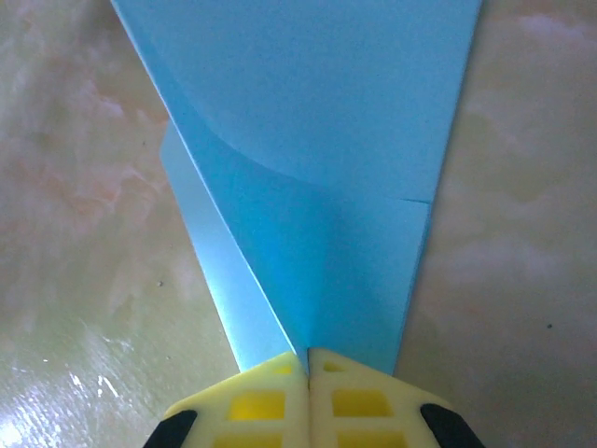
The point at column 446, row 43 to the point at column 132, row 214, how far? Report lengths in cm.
Roughly 11.8 cm in a straight line.
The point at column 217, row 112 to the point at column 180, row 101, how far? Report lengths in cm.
Roughly 2.0 cm in a straight line.
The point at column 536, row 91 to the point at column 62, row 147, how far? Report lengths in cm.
Roughly 18.2 cm in a straight line.
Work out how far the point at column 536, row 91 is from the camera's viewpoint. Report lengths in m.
0.082 m from the camera.
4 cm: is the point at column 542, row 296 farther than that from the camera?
yep
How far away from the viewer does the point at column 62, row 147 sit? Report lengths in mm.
164 mm from the camera.
